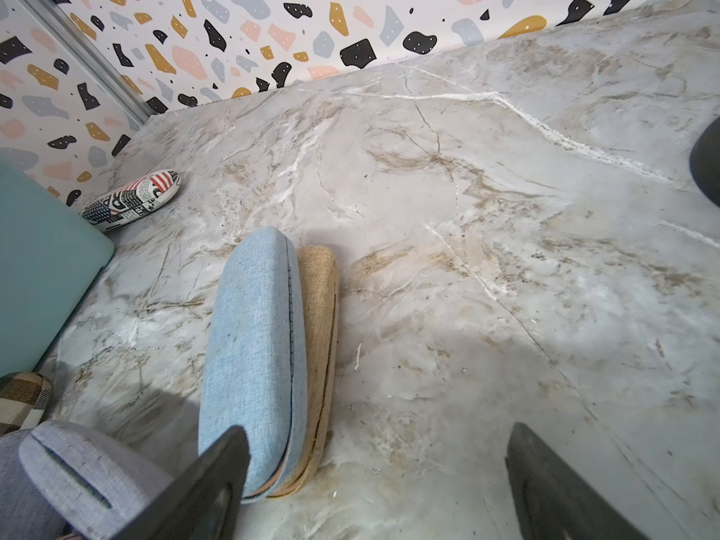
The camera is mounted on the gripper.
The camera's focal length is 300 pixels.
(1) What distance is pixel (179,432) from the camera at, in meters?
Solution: The camera is 0.24 m from pixel (179,432).
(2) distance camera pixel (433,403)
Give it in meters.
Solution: 0.18 m from the camera.
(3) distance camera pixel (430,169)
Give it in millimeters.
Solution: I'd say 289 mm.
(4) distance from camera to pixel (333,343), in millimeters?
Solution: It's roughly 214 mm from the lens.
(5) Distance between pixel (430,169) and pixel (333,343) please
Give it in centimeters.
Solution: Somewhere around 18 cm.
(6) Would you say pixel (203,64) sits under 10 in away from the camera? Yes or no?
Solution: No.
